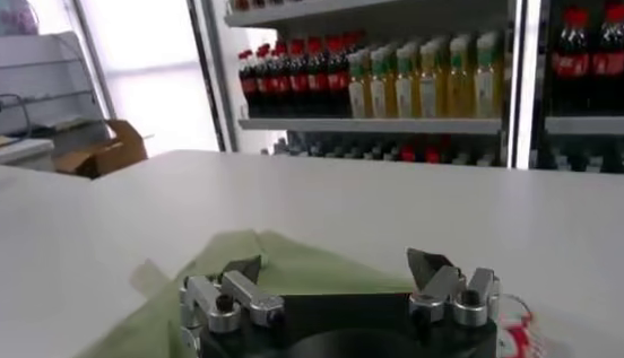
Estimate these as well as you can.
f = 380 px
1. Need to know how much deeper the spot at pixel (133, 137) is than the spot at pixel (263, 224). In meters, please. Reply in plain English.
The additional distance from the camera to the spot at pixel (133, 137), beyond the spot at pixel (263, 224), is 2.25 m.
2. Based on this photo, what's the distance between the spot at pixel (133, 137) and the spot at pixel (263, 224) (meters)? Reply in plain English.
The real-world distance between the spot at pixel (133, 137) and the spot at pixel (263, 224) is approximately 2.58 m.
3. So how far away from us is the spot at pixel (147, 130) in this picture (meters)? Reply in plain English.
The depth of the spot at pixel (147, 130) is 2.78 m.
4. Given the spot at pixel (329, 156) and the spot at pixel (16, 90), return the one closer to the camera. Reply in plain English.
Between the spot at pixel (329, 156) and the spot at pixel (16, 90), the one that comes first in depth is the spot at pixel (329, 156).
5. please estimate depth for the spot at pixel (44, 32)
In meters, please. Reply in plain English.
The spot at pixel (44, 32) lies at roughly 2.84 m from the camera.
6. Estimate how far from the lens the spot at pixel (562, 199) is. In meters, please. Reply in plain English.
As far as I can tell, the spot at pixel (562, 199) is 0.40 m from the camera.
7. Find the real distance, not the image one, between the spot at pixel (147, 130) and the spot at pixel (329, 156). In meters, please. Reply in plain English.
The segment joining the spot at pixel (147, 130) and the spot at pixel (329, 156) has a length of 1.94 m.
